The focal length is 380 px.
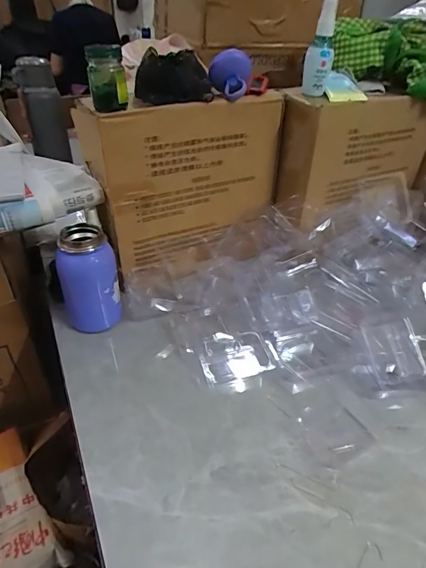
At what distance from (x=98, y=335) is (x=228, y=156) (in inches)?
12.91

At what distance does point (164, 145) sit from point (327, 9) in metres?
0.282

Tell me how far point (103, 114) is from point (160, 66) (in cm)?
10.7

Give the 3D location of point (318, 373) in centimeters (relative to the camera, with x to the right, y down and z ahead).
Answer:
(13.7, 11.6, 48.6)

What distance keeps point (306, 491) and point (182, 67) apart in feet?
1.775

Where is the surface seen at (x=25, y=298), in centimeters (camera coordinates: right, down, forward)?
(-31.0, 2.5, 62.2)

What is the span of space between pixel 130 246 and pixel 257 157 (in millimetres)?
244

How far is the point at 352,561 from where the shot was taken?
32.6 cm

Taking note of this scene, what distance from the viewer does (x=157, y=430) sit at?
420 mm

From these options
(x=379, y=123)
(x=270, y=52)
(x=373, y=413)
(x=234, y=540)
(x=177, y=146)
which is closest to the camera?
(x=234, y=540)

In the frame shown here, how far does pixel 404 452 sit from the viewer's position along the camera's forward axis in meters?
0.409

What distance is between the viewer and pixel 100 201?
538 mm

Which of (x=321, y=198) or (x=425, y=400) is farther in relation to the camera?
(x=321, y=198)

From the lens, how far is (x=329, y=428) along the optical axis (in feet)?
1.392

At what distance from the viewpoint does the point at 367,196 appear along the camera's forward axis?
669 millimetres

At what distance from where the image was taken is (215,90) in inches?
21.14

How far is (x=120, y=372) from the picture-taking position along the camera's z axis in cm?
48.6

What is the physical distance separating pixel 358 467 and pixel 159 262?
1.296 feet

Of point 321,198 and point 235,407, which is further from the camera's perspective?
point 321,198

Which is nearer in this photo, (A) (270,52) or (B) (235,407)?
(B) (235,407)

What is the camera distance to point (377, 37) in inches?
23.44

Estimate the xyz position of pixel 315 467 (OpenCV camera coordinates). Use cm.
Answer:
(10.7, 19.2, 39.3)

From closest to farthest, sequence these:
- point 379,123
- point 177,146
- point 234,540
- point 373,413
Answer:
point 234,540
point 373,413
point 177,146
point 379,123
